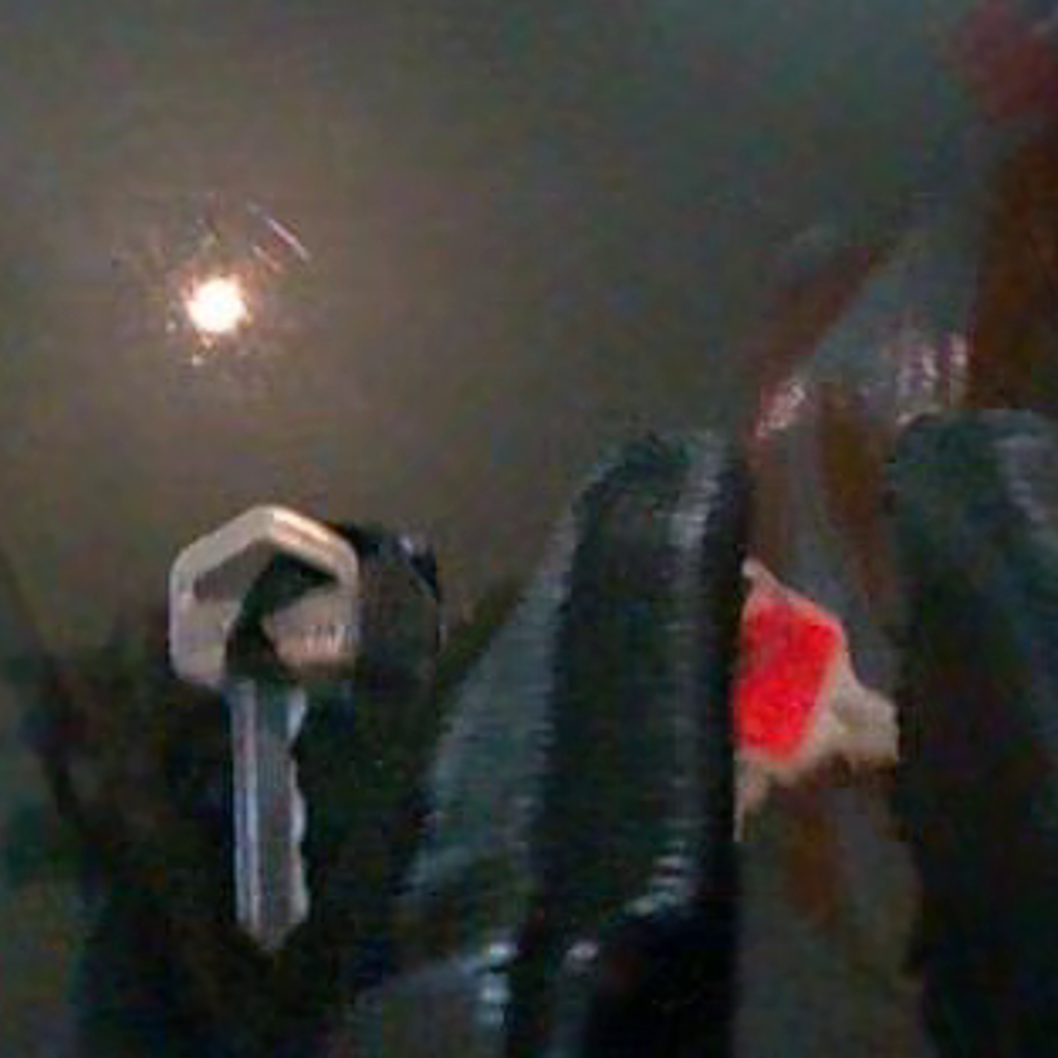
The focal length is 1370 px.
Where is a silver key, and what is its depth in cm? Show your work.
Position in the image: (312, 633)
Edge pixels: (265, 508), (265, 948)
Apparent size = 948 - 508 = 440 px
True size ≈ 5.0 cm
Depth = focal length · true size / apparent size = 1370 · 5.0 / 440 = 15.6 cm
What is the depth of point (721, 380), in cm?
20.4
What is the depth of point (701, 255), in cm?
21.0
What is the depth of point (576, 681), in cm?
6.9
